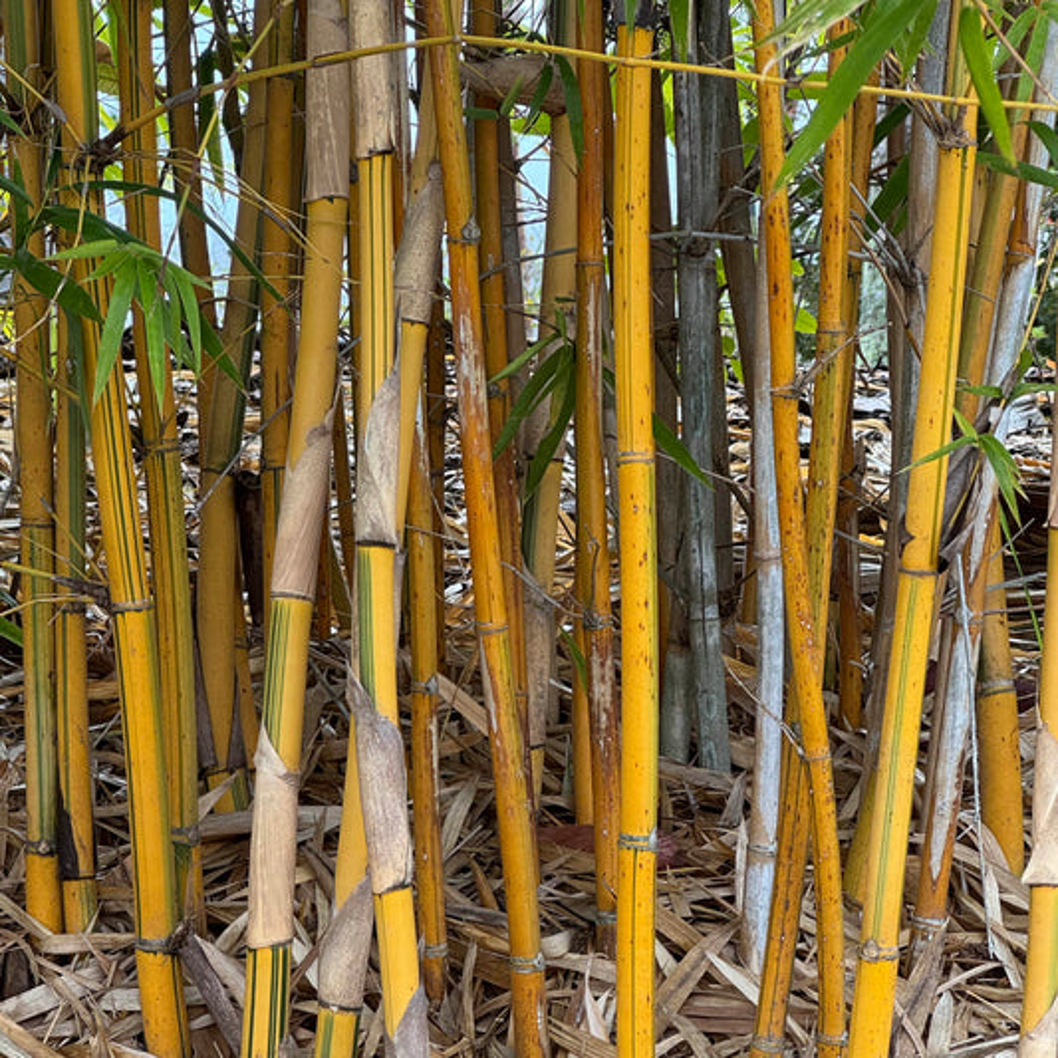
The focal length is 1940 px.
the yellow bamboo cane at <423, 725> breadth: 3 centimeters
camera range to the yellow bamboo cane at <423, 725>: 280 centimeters
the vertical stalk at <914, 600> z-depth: 230 centimeters
